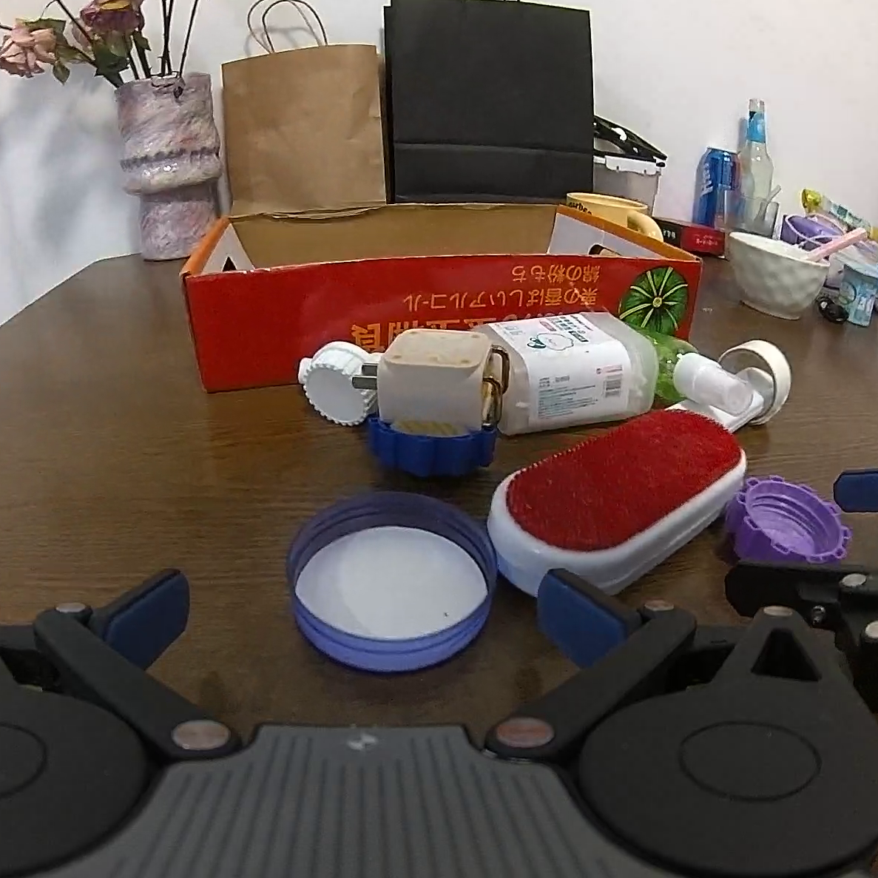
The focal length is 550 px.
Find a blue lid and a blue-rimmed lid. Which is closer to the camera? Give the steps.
Blue lid: at (427, 456), depth ~ 21.1 cm
Blue-rimmed lid: at (390, 573), depth ~ 17.7 cm
Comparison: 17.7 < 21.1
Answer: blue-rimmed lid
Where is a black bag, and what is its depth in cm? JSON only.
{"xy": [488, 83], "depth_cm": 53.9}
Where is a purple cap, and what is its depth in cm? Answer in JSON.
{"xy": [776, 520], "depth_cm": 17.1}
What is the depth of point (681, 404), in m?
0.233
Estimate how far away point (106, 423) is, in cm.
28.4
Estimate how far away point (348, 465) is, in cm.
24.3
